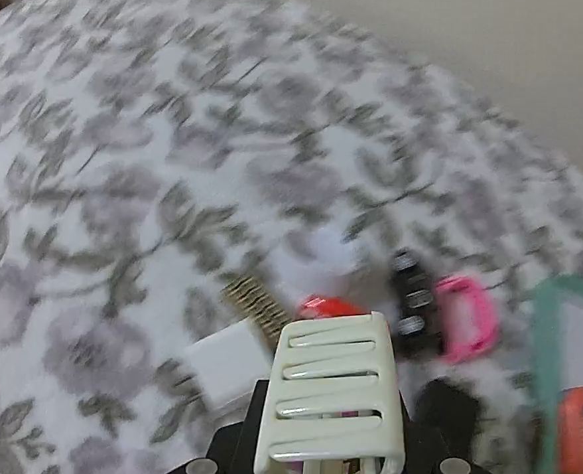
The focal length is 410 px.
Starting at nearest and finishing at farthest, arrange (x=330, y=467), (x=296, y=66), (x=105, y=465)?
(x=330, y=467), (x=105, y=465), (x=296, y=66)

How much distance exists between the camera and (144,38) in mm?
411

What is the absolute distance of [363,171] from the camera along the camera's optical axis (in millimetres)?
336

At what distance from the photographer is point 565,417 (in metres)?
0.220

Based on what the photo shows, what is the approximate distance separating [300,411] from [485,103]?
47.1 centimetres

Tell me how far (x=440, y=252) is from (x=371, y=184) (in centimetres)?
7.9

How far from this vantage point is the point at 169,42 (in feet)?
1.342

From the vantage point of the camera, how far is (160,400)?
0.213m

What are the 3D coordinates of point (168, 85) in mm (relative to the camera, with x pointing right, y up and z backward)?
(-120, 149, -365)

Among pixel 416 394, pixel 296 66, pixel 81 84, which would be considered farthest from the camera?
pixel 296 66

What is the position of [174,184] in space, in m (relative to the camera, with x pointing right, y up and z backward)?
(-0.088, 0.040, -0.298)

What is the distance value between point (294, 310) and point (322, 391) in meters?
0.166

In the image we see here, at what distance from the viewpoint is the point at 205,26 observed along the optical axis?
1.433 ft

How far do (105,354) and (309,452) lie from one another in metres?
0.192

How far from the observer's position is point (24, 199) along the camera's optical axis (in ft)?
0.894

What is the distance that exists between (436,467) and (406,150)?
32.4cm

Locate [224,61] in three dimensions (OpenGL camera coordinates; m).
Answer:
(-0.072, 0.186, -0.399)

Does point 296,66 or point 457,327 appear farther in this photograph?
point 296,66

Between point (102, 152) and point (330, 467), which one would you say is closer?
point (330, 467)

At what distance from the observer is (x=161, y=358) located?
22.8 centimetres

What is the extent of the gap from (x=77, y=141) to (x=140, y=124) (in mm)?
58

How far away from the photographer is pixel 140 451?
19.5 cm

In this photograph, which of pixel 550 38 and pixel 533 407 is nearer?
pixel 533 407
